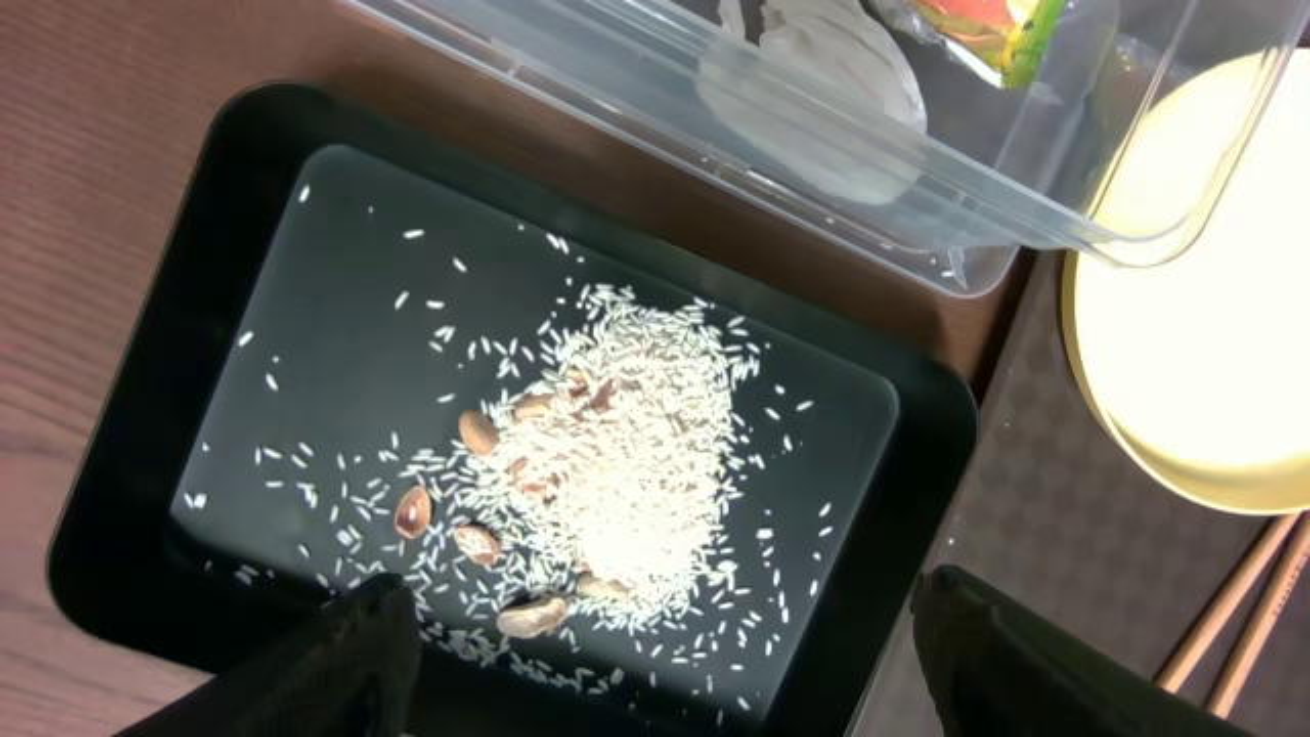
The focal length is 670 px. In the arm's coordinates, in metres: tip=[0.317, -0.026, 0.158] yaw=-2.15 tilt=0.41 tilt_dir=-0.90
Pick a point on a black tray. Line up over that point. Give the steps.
Black tray: pixel (148, 590)
Going straight down, the gripper lands at: (598, 426)
Offset right in the image ~ -0.160 m
Offset up in the image ~ -0.058 m
Image right, in the arm's axes = (cos(yaw), sin(yaw)) = (cos(-2.15), sin(-2.15)) = (-0.547, -0.837)
Image up, in the arm's axes = (-sin(yaw), cos(yaw)) = (0.837, -0.547)
Move = offset right * image right + offset up * image up = -0.160 * (-0.547, -0.837) + (-0.058) * (0.837, -0.547) = (0.039, 0.166) m
Goal = tip + move = (0.317, -0.026) + (0.039, 0.166) = (0.356, 0.140) m
Length of the move = sqrt(0.039**2 + 0.166**2) = 0.171 m
Already lined up (within 0.02 m)? 0.171 >= 0.02, so no
